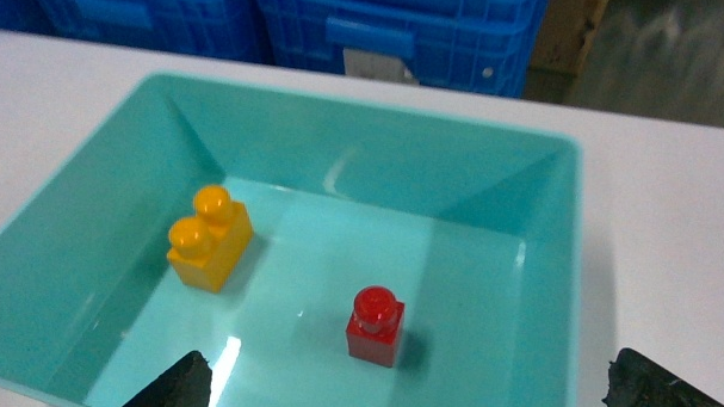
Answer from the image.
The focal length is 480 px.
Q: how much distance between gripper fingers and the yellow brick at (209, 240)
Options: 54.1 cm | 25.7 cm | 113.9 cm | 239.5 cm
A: 25.7 cm
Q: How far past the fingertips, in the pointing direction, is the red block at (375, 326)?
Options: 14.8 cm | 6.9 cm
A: 14.8 cm
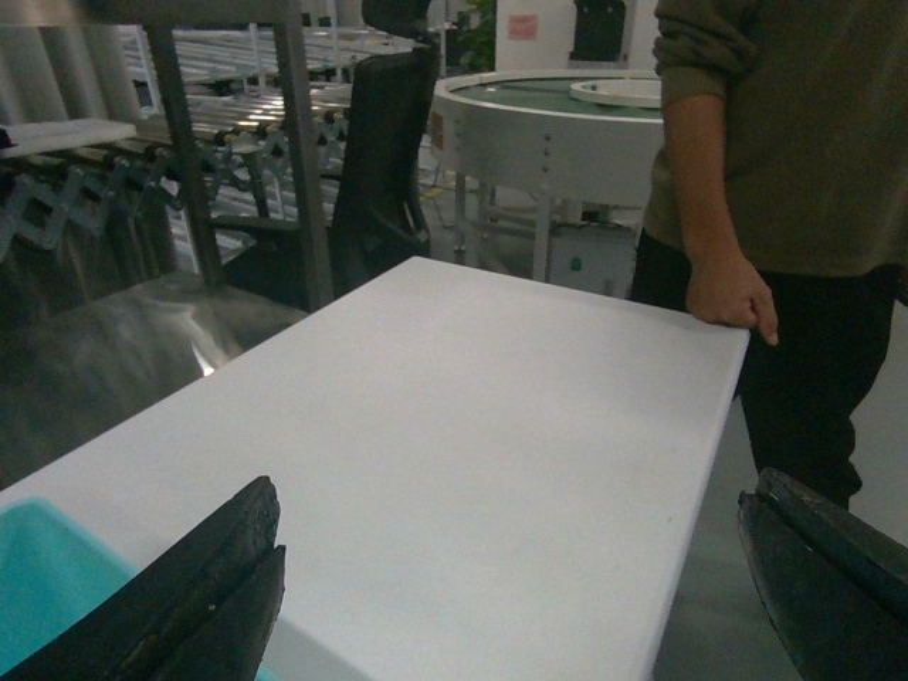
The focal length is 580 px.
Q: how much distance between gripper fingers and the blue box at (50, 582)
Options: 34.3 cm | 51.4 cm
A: 34.3 cm
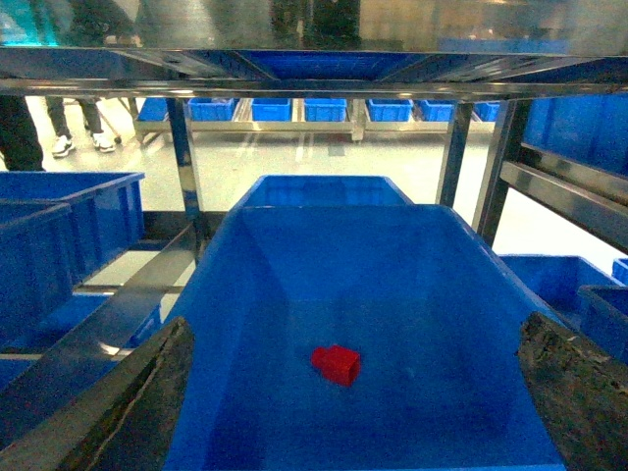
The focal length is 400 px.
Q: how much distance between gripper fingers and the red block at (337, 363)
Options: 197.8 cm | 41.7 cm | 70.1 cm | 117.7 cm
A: 41.7 cm
